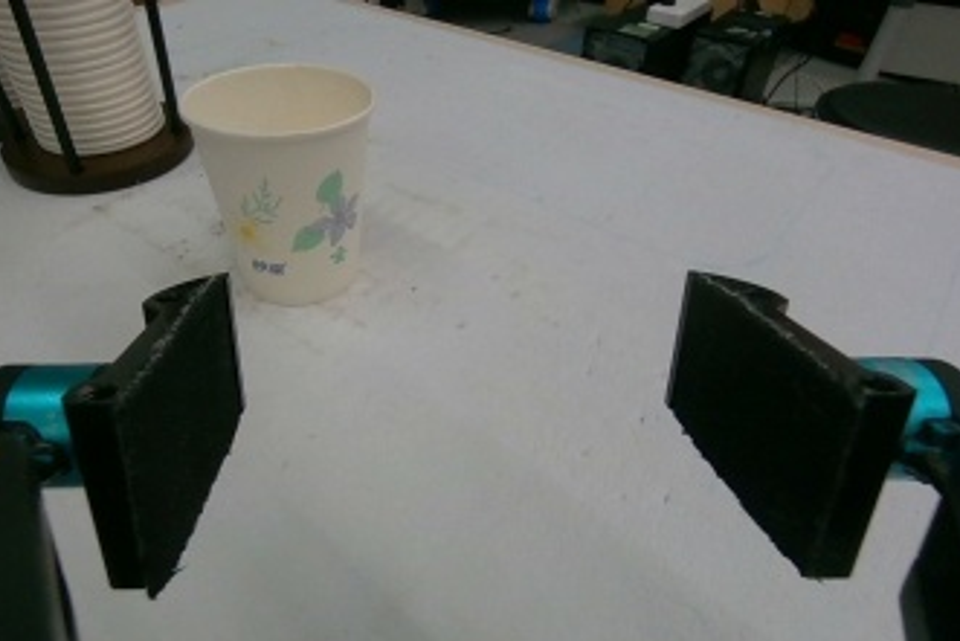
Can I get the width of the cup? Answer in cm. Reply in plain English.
Maybe 5.9 cm.
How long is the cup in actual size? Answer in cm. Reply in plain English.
I'd put the cup at 9.9 cm.
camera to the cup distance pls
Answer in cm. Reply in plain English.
The camera is 22.9 cm from the cup.
